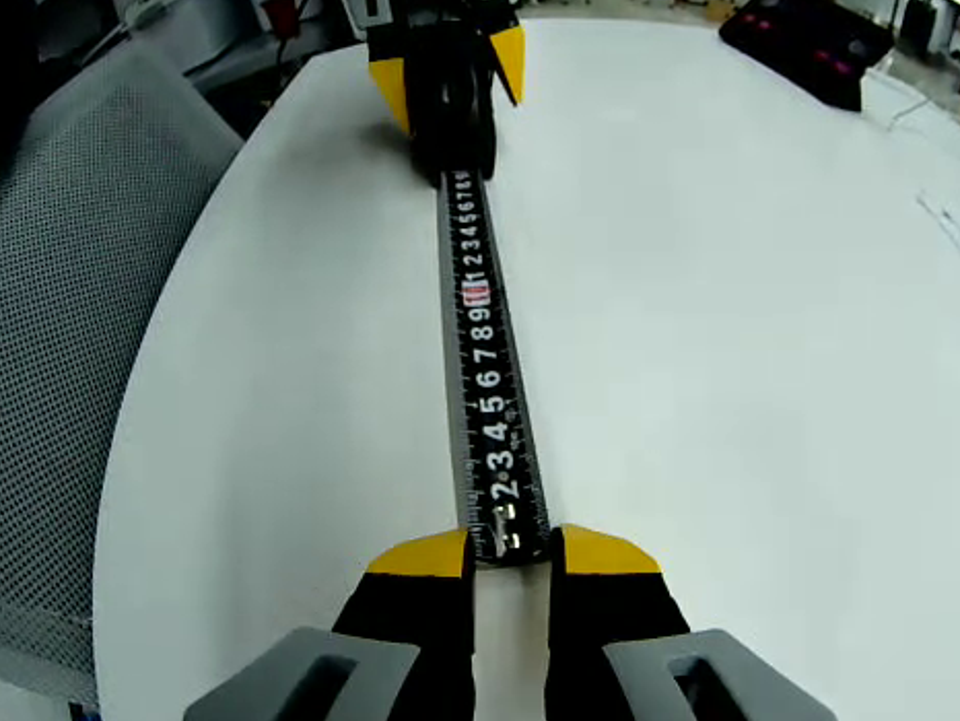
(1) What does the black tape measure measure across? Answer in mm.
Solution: 24 mm
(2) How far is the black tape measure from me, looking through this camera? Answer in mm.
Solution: 120 mm
